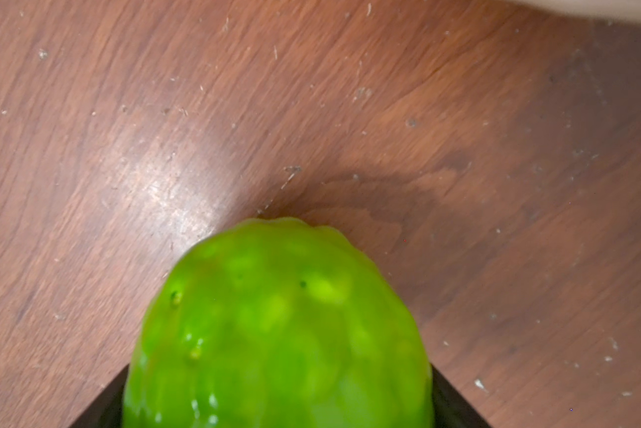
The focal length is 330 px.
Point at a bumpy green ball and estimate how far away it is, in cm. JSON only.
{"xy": [224, 373], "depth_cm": 6.0}
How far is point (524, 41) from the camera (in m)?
0.098
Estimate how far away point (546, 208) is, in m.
0.107
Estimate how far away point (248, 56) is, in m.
0.107
